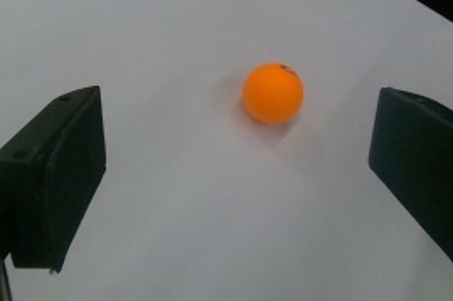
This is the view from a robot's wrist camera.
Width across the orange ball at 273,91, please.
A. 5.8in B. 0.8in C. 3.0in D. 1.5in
D. 1.5in
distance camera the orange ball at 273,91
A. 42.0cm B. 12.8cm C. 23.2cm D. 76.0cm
C. 23.2cm
